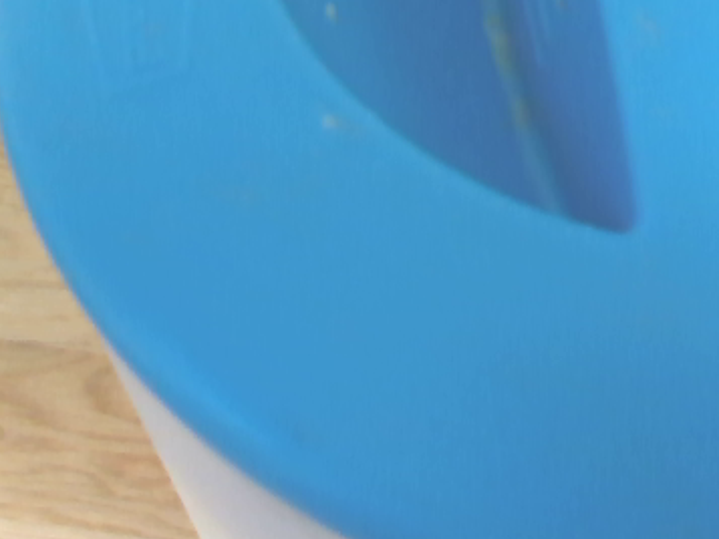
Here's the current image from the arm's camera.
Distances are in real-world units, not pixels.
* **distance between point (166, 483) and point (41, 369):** 2in
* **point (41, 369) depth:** 16in
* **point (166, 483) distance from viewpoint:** 15in
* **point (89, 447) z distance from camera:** 15in
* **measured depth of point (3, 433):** 15in
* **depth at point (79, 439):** 15in
